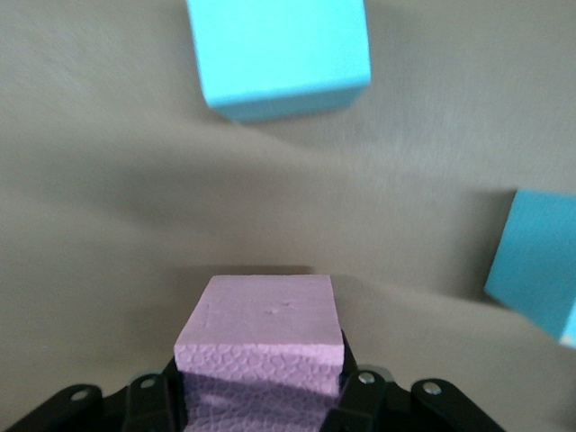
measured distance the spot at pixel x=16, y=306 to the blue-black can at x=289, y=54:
can't see any blue-black can
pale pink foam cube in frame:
yep
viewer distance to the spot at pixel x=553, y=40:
17 centimetres
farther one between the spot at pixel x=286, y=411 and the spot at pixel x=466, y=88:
the spot at pixel x=466, y=88
